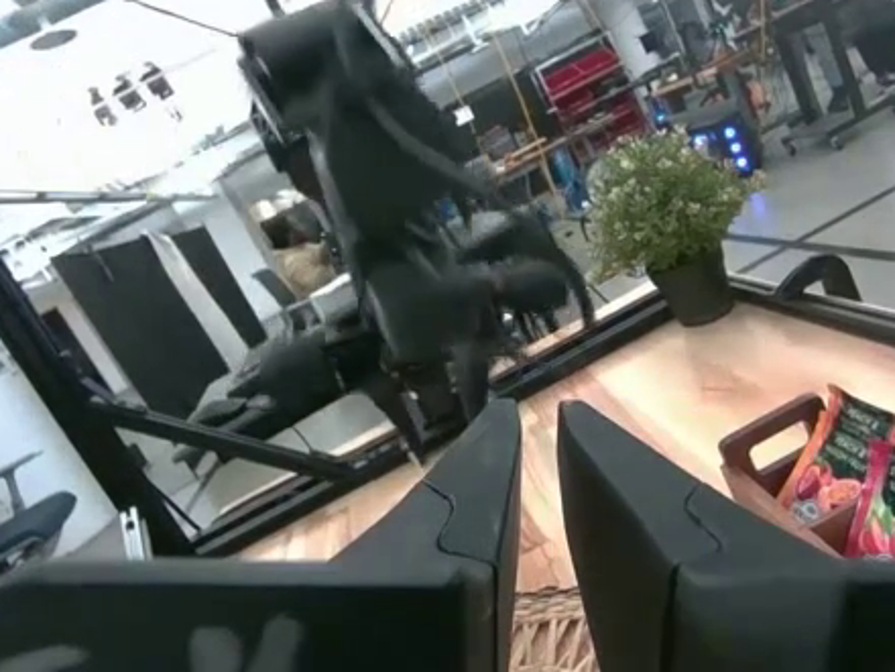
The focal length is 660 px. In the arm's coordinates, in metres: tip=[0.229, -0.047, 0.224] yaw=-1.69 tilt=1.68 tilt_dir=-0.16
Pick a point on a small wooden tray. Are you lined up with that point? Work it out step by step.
Small wooden tray: pixel (773, 477)
Going straight down, the gripper lands: below the image
Gap right in the image ≈ 0.097 m
Gap up in the image ≈ 0.272 m
Image right, in the arm's axes = (cos(yaw), sin(yaw)) = (cos(-1.69), sin(-1.69)) = (-0.119, -0.993)
Image up, in the arm's axes = (-sin(yaw), cos(yaw)) = (0.993, -0.119)
Move = gap right × image right + gap up × image up = 0.097 × (-0.119, -0.993) + 0.272 × (0.993, -0.119) = (0.259, -0.129) m
Target = tip + move = (0.229, -0.047) + (0.259, -0.129) = (0.488, -0.176) m
Length of the move = √(0.259² + (-0.129)²) = 0.289 m
Lined up (within 0.02 m)? 0.289 ≥ 0.02, so no
